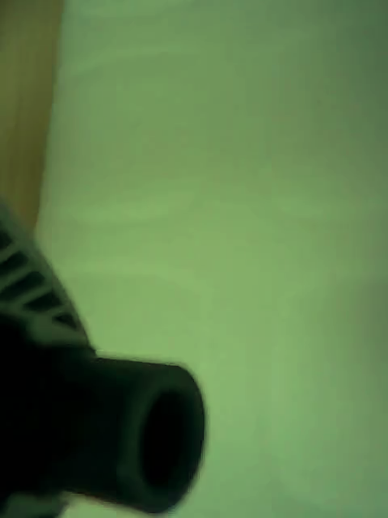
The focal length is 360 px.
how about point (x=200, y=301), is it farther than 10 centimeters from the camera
yes
